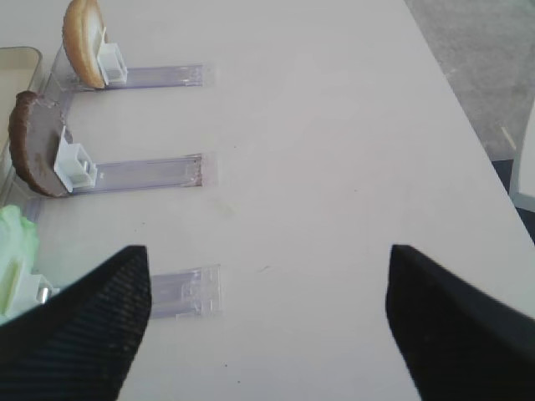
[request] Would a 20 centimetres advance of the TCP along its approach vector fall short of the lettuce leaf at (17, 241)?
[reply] no
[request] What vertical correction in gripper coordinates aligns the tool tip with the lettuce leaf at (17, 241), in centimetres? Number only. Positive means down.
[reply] +7.6
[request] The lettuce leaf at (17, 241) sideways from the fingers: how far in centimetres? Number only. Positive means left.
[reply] +17.9
